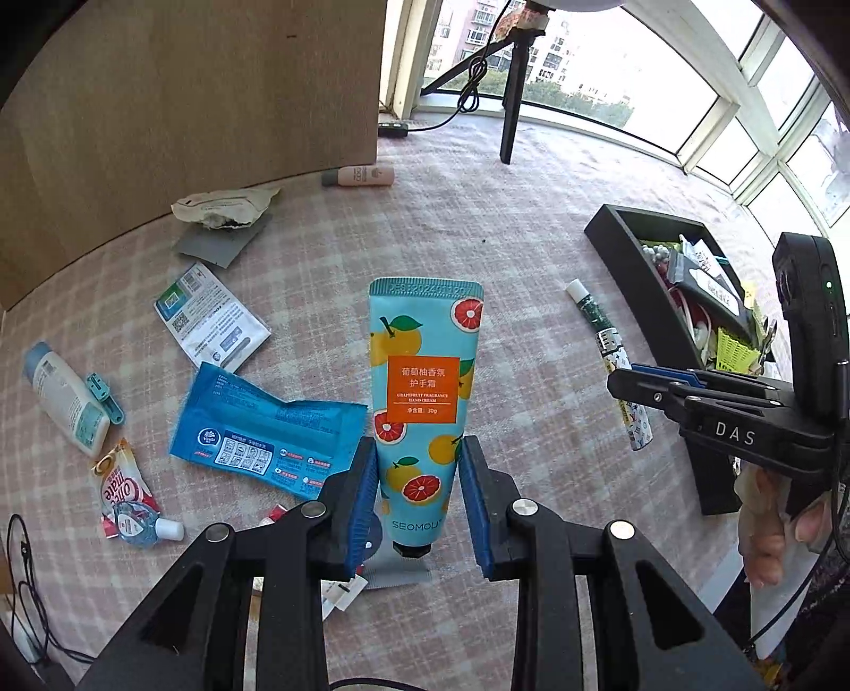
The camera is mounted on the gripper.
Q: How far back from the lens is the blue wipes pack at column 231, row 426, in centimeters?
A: 19.5 centimeters.
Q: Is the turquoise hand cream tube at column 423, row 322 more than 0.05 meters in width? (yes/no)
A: No.
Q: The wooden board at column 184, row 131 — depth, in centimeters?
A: 20.9 centimeters.
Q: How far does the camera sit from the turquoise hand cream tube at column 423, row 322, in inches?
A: 3.7 inches.
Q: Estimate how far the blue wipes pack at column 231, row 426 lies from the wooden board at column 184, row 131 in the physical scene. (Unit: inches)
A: 11.8 inches.
